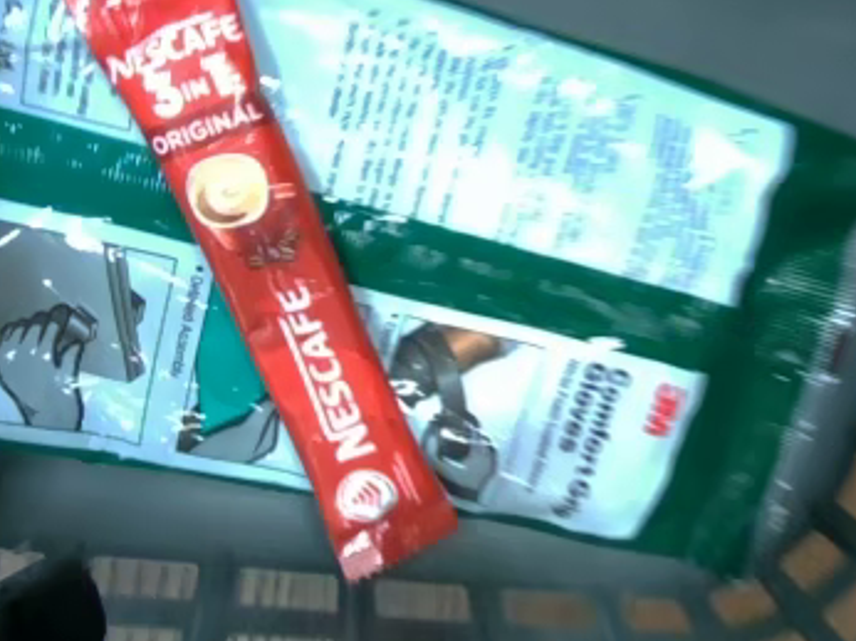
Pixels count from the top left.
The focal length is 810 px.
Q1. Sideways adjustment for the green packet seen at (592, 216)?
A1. 1.9 cm to the right.

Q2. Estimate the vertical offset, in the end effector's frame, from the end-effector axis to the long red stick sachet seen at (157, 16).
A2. 5.4 cm up.

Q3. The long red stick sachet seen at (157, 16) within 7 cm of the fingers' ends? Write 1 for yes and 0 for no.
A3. 0

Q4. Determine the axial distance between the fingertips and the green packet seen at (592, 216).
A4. 12.5 cm.

